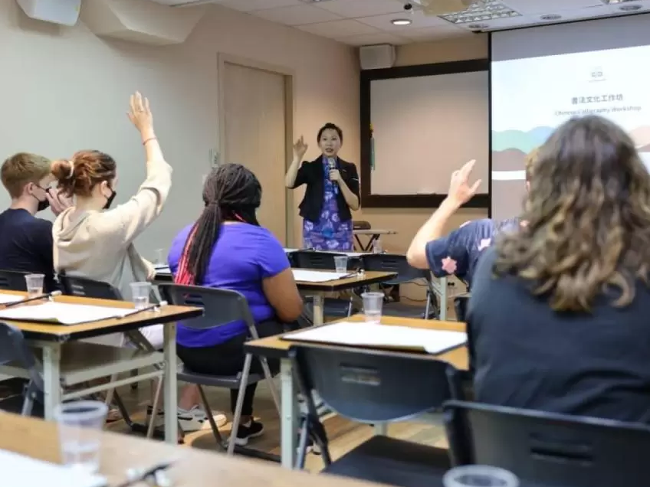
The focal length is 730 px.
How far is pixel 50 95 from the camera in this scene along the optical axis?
5067 mm

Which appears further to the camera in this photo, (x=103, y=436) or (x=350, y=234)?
(x=350, y=234)

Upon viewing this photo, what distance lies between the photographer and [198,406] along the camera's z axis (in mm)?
3589

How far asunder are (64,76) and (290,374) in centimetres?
392

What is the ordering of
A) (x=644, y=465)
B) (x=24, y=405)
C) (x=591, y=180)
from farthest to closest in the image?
(x=24, y=405)
(x=591, y=180)
(x=644, y=465)

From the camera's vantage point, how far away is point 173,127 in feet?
19.3

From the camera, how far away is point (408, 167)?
25.9 ft

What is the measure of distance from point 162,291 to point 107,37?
117 inches

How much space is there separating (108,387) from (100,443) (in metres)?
1.52

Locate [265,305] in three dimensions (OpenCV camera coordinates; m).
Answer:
(-0.25, 0.26, 3.06)

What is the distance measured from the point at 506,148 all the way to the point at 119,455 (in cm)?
647

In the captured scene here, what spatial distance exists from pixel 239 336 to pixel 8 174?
1.59 metres

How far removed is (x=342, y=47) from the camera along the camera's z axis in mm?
7789

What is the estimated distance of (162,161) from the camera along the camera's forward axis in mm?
3449

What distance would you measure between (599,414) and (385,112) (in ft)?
22.8

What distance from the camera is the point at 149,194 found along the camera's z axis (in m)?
3.33

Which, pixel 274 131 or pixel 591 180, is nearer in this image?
pixel 591 180

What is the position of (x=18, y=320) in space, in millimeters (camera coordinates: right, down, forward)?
(-979, 246, 2374)

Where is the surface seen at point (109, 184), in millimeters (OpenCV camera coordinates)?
(-985, -272, 3367)

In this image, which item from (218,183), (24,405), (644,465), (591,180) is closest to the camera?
(644,465)

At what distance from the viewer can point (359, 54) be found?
7981 mm

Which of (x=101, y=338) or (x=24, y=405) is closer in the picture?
(x=24, y=405)

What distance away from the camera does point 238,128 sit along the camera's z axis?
21.8 feet
